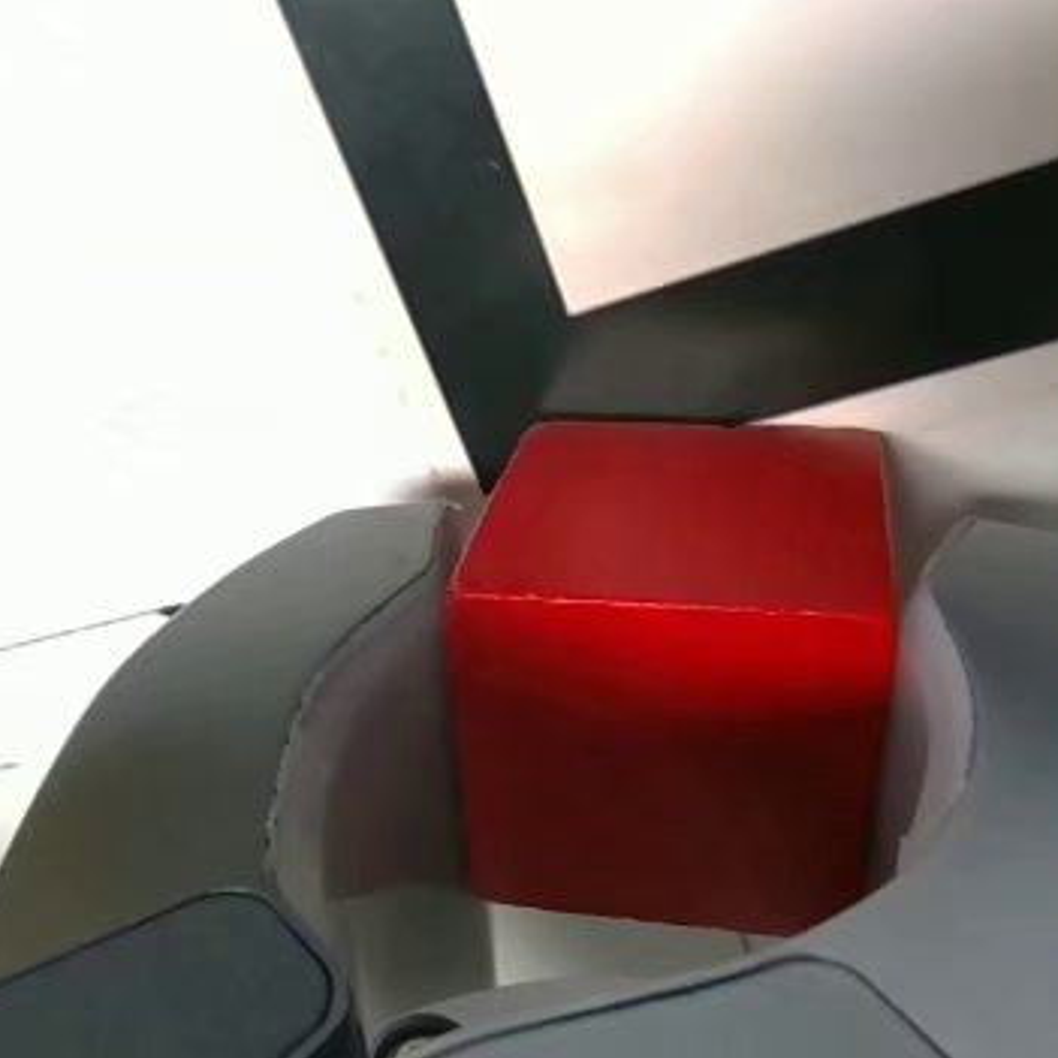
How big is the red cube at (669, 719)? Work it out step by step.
Real size ~ 5.3 cm
Opposite edges: (664, 921), (677, 427)
Size in the image = sqrt((677 - 664)**2 + (921 - 427)**2) = 494 px
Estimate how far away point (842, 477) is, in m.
0.120
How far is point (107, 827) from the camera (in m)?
0.081
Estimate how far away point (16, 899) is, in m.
0.077
